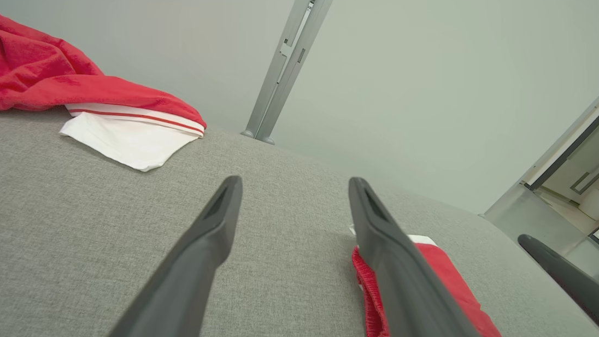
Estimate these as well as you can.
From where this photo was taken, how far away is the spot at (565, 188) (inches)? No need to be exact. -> Approx. 142in
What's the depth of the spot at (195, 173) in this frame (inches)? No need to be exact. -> Approx. 11in
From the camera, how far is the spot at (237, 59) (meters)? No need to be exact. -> Approx. 0.65m
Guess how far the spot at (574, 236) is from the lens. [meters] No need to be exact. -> Approx. 2.78m
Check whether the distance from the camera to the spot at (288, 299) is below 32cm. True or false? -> True
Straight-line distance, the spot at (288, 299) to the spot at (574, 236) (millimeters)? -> Approx. 3918mm
